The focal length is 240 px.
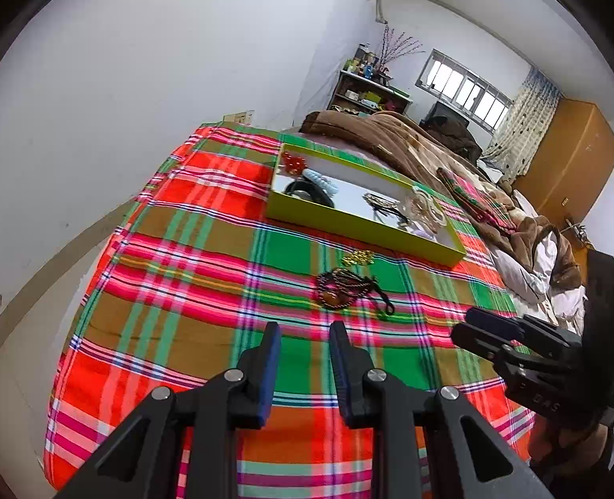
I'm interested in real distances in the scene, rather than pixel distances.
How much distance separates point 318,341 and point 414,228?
9.82 inches

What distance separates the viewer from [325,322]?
0.191 metres

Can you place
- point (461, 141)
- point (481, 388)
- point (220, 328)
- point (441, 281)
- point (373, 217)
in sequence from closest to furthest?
point (220, 328), point (481, 388), point (441, 281), point (373, 217), point (461, 141)

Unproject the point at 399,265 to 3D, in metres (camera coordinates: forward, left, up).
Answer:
(0.275, -0.110, -0.018)

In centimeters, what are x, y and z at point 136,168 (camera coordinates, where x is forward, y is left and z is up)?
(72.2, 63.8, 31.9)

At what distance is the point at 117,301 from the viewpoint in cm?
14.0

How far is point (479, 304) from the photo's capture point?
280mm

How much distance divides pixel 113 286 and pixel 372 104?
2.490 meters

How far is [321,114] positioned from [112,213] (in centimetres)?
80.6

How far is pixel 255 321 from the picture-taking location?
172 millimetres

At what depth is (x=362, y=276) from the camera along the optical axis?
0.241 m

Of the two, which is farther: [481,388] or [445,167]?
[445,167]

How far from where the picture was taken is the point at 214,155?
0.316 meters

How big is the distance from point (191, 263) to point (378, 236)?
0.652 ft

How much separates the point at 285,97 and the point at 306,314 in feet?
5.347

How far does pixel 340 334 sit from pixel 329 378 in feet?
0.241

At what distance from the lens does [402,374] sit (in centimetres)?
17.5

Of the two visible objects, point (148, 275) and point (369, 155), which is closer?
point (148, 275)

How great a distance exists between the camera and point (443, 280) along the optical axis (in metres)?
0.287

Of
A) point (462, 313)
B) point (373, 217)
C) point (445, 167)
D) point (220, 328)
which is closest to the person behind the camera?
point (220, 328)

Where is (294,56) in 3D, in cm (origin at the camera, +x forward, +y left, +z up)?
(116.4, 6.9, 120.7)

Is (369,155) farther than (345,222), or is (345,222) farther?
(369,155)

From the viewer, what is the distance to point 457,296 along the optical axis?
0.275 m
